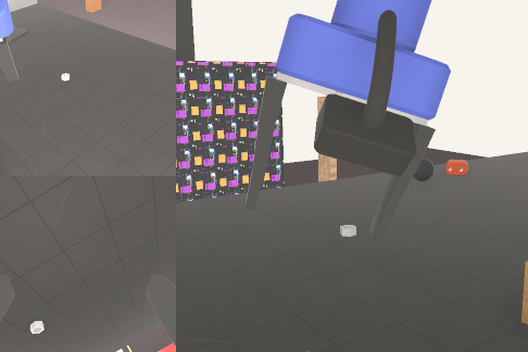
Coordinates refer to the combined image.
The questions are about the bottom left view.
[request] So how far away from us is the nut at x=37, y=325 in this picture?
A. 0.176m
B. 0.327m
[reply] A. 0.176m
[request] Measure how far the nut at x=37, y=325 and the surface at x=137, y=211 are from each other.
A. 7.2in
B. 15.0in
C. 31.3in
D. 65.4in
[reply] A. 7.2in
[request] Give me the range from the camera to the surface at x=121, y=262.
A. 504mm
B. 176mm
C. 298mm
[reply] B. 176mm
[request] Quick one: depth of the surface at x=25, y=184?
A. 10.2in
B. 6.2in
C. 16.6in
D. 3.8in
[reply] D. 3.8in
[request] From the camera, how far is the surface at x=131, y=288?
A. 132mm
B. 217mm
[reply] B. 217mm
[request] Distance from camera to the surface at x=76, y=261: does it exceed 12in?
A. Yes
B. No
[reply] B. No
